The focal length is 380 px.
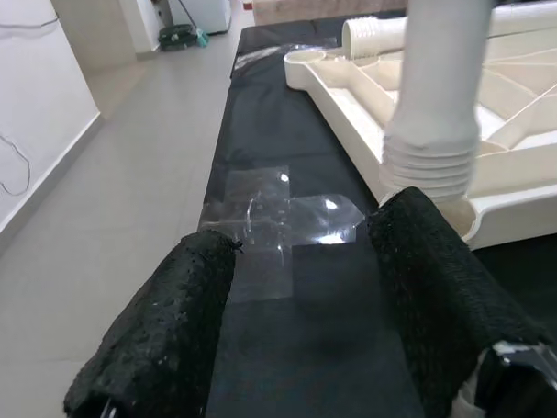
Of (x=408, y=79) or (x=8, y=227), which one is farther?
(x=8, y=227)

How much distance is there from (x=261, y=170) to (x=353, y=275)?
144mm

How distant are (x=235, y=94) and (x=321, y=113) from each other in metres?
0.13

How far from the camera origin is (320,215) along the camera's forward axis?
278mm

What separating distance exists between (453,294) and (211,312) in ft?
0.15

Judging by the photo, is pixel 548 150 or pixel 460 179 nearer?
pixel 460 179

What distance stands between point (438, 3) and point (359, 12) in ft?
3.20

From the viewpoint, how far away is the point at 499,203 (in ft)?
0.67

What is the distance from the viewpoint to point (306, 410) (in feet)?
0.55

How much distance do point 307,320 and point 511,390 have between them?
153 mm

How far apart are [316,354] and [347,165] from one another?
0.597 feet

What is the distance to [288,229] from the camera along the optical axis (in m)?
0.27

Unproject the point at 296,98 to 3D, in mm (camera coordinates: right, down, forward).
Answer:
(22, -133, 450)

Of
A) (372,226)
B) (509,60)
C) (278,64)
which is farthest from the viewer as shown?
(278,64)

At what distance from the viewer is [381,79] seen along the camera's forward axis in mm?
412

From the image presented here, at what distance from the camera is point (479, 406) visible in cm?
6.2

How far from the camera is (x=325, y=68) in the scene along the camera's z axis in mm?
428

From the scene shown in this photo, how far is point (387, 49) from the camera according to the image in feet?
1.38

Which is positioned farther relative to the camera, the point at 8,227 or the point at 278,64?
the point at 8,227

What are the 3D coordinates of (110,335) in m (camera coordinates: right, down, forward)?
(-0.028, 0.021, 0.061)

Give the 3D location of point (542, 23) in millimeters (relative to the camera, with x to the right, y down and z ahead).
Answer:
(308, -216, 430)

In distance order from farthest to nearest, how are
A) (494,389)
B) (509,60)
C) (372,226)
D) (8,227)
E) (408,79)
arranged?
(8,227) → (509,60) → (408,79) → (372,226) → (494,389)

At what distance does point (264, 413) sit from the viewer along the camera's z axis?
0.17 metres
